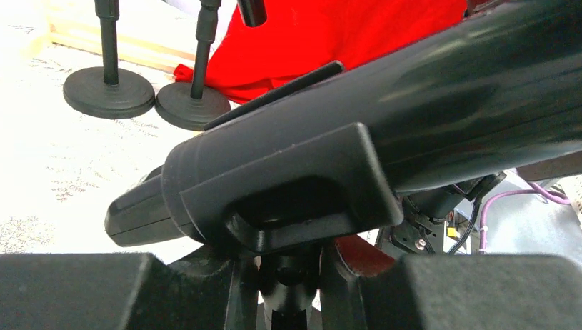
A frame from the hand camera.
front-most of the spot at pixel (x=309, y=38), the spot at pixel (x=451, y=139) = the spot at pixel (x=451, y=139)
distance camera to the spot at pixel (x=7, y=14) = 495 mm
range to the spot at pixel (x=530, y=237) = 509 mm
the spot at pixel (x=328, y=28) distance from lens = 525 mm
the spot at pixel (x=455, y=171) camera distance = 64 mm
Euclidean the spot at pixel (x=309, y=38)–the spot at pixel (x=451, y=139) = 512 mm
